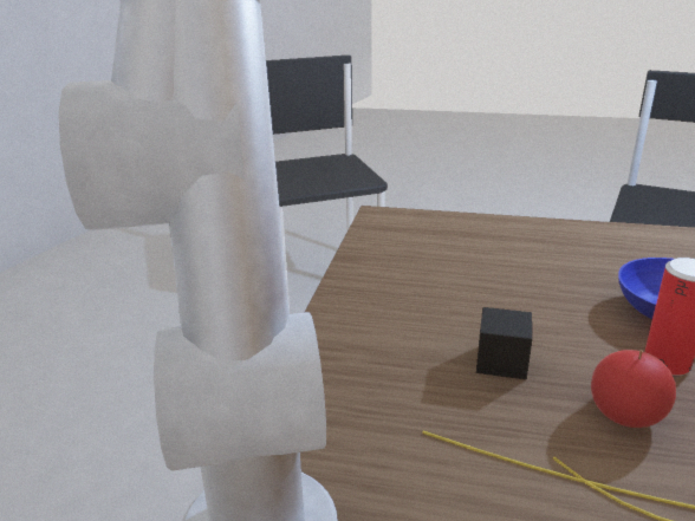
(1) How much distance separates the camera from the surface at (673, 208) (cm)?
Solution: Around 201.3 cm.
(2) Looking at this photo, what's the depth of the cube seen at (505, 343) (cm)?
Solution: Around 72.0 cm.
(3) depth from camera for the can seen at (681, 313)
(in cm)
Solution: Around 69.7 cm.
